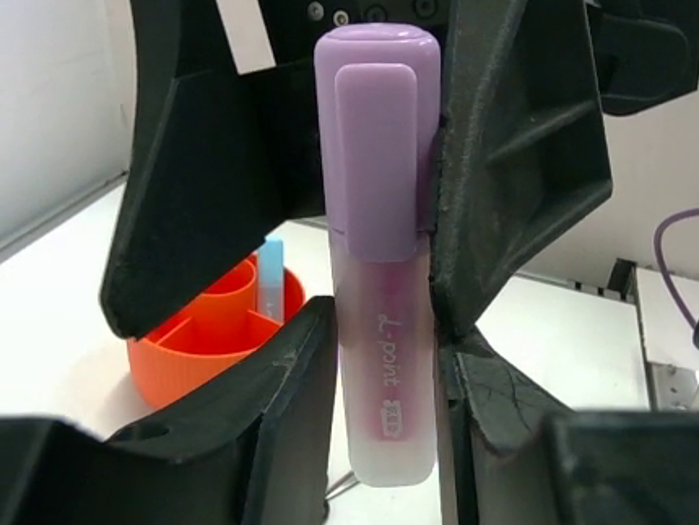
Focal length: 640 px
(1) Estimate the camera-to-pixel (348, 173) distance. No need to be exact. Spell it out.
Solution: Thirteen centimetres
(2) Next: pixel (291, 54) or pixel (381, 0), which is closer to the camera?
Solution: Pixel (381, 0)
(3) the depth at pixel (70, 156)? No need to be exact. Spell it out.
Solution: Eighty-eight centimetres
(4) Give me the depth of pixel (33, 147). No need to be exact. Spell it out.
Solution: Eighty-one centimetres
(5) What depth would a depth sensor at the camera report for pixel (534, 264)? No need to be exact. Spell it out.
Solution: Eighty-six centimetres
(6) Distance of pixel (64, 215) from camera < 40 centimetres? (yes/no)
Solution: No
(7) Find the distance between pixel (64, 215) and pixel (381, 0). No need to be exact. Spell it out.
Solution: Seventy-nine centimetres
